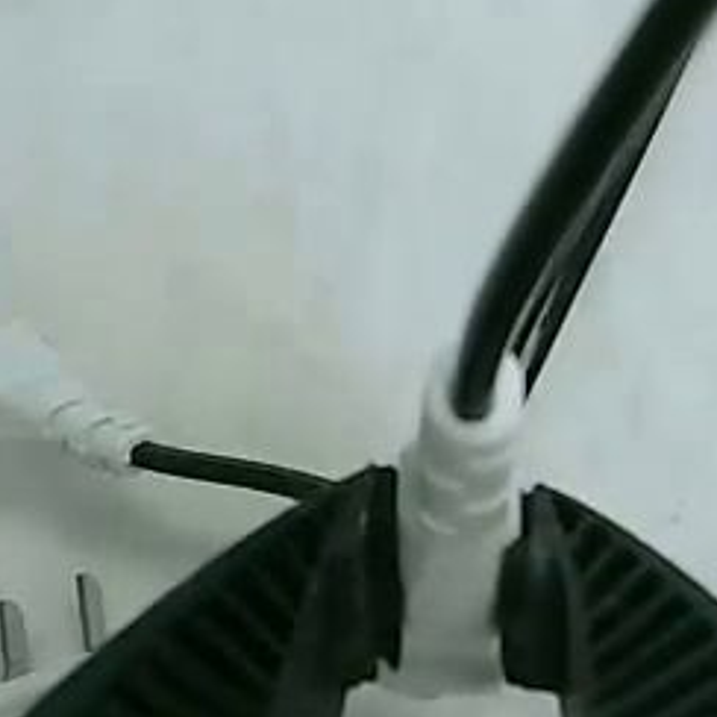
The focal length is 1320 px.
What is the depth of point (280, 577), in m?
0.119
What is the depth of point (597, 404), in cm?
19.4
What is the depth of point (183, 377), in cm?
21.2
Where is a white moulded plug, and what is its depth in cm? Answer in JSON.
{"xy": [456, 471], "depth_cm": 12.2}
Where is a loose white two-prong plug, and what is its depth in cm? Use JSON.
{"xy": [10, 380], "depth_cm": 20.9}
